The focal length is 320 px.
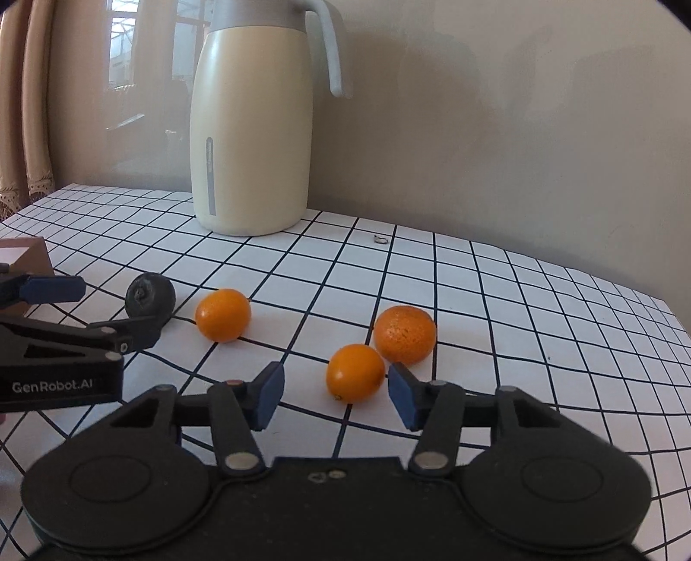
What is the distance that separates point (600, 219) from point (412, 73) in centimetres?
31.0

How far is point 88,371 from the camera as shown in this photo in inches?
3.32

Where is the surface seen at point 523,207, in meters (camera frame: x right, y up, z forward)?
(0.234, 0.108, 0.349)

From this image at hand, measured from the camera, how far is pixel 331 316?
0.767 ft

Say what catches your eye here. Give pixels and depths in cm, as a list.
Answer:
- larger dimpled orange fruit (405, 334): 18.2 cm

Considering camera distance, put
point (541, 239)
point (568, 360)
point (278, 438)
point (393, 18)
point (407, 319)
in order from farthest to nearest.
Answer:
point (541, 239) → point (393, 18) → point (568, 360) → point (407, 319) → point (278, 438)

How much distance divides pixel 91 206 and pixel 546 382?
59.6 cm

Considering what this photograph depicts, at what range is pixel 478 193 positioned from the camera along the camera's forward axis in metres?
0.356

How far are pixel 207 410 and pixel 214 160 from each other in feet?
0.854

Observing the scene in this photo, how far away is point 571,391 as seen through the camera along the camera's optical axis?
0.184m

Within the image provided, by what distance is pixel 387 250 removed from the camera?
326 millimetres

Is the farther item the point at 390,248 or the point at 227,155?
the point at 390,248

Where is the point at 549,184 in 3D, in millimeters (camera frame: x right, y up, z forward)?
(265, 136, 322)

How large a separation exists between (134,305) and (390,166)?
31.7cm

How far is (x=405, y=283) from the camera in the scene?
0.280 m

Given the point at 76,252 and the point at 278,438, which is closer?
the point at 278,438

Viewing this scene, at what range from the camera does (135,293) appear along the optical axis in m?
0.197

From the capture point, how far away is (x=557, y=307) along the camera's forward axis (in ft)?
0.892
